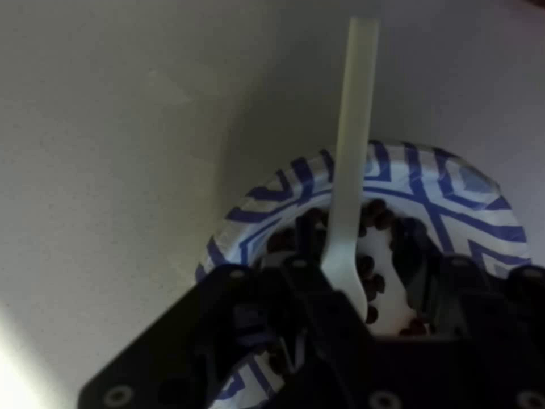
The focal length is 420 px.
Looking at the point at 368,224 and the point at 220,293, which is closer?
the point at 220,293

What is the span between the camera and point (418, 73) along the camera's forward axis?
0.625ft

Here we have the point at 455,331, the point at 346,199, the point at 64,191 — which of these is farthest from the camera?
the point at 64,191

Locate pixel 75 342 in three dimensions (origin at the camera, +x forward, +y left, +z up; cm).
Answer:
(19.5, 9.1, -6.4)

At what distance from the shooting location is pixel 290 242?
0.183 meters

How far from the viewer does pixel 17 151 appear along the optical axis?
0.177 meters

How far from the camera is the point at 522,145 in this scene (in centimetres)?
20.3

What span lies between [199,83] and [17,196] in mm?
91

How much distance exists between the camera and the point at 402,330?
20.8 cm

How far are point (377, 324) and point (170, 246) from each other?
4.25 inches

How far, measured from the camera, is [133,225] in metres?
0.188

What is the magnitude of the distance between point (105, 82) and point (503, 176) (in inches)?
7.48

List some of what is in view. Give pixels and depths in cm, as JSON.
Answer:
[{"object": "patterned paper bowl", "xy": [486, 227], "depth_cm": 17.4}, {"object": "white spoon", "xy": [355, 125], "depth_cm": 15.1}]

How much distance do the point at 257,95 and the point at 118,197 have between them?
0.076 meters

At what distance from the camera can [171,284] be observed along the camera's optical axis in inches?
7.68

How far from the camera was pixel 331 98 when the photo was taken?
18.8cm

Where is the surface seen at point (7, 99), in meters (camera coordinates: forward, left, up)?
(0.173, 0.108, 0.043)

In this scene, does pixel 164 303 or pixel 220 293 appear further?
pixel 164 303
